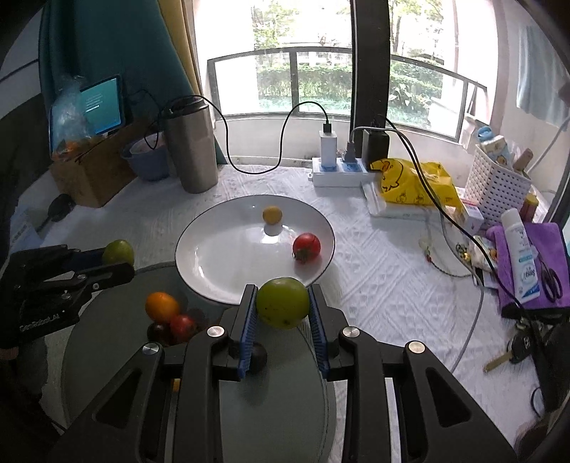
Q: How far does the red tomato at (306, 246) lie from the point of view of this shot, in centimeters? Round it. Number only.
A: 22
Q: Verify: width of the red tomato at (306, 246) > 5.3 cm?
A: No.
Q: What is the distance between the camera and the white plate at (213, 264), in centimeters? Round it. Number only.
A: 24
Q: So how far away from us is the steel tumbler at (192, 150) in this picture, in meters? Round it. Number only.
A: 0.32
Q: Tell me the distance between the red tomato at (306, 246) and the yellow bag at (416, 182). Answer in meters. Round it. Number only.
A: 0.18
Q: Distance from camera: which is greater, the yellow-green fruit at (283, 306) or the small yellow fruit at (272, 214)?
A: small yellow fruit
